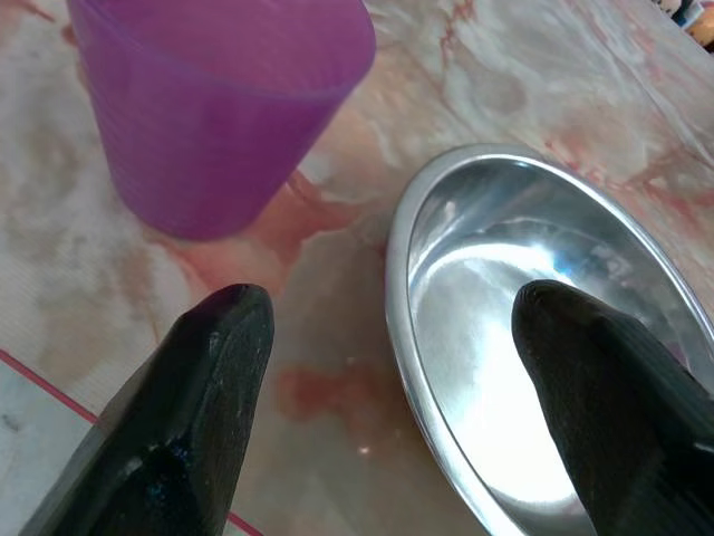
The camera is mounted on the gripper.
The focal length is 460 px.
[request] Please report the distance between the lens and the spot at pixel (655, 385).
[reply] About 0.063 m from the camera.
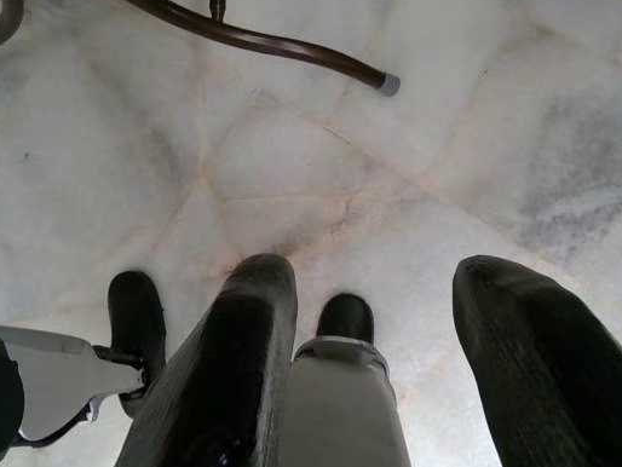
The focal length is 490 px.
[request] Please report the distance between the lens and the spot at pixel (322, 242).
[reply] About 0.642 m from the camera.
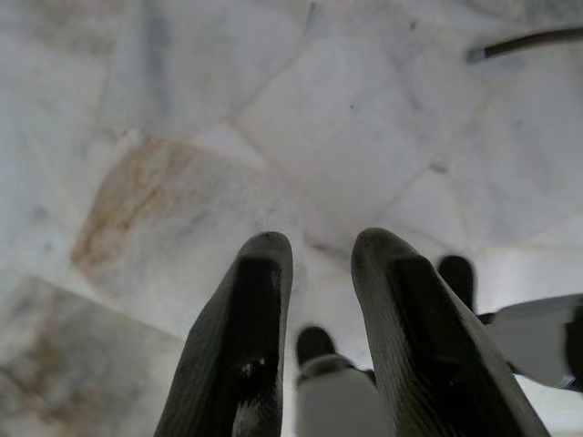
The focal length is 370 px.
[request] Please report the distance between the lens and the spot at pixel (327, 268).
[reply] About 0.675 m from the camera.
